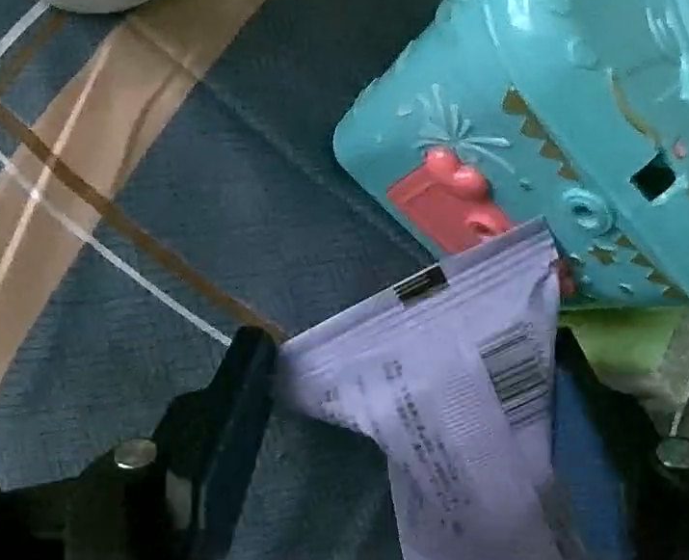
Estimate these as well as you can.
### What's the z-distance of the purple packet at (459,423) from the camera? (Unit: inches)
approx. 4.3 inches

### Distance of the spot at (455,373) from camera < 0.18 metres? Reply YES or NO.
YES

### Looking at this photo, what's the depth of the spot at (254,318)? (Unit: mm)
approx. 137 millimetres

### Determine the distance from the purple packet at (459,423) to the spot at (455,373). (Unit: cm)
approx. 1.0 centimetres

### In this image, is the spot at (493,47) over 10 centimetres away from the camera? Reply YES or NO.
NO

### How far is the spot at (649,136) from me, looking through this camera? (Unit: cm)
approx. 7.7 centimetres

